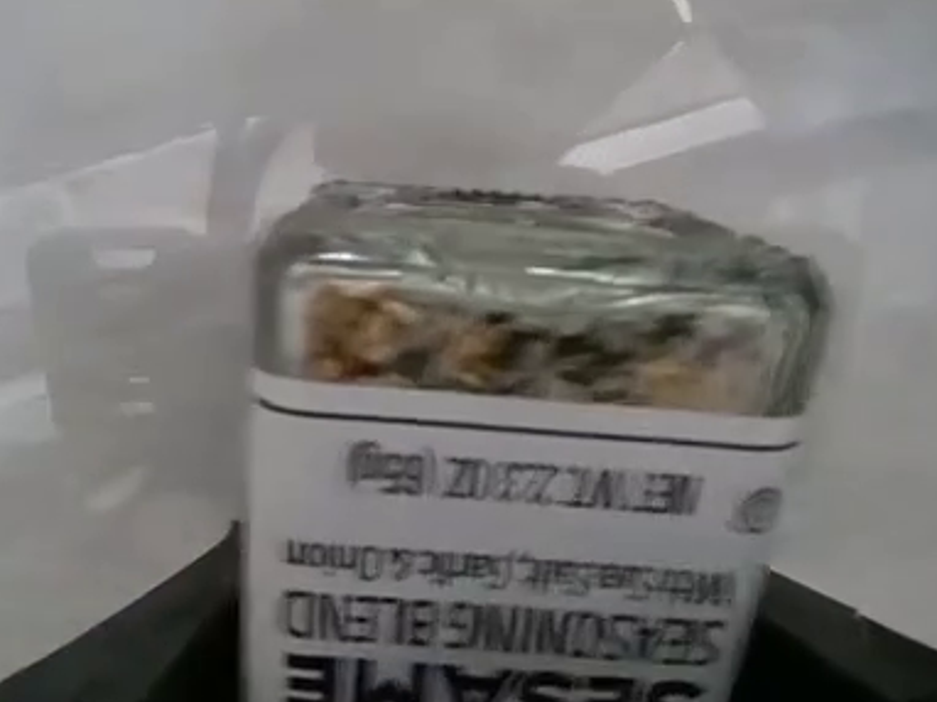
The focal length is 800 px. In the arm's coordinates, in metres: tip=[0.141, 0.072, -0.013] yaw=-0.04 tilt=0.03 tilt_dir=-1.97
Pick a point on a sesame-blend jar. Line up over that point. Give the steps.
Sesame-blend jar: pixel (526, 511)
Where the gripper would land: (468, 551)
Error right in the image ≈ 0.002 m
Error up in the image ≈ 0.026 m
Image right, in the arm's axes = (cos(yaw), sin(yaw)) = (cos(-0.04), sin(-0.04)) = (0.999, -0.040)
Image up, in the arm's axes = (-sin(yaw), cos(yaw)) = (0.040, 0.999)
Move = error right * image right + error up * image up = 0.002 * (0.999, -0.040) + 0.026 * (0.040, 0.999) = (0.003, 0.026) m
Target = tip + move = (0.141, 0.072) + (0.003, 0.026) = (0.144, 0.098) m
Distance to move = sqrt(0.003^2 + 0.026^2) = 0.026 m
Already lined up (within 0.02 m)? 0.026 >= 0.02, so no
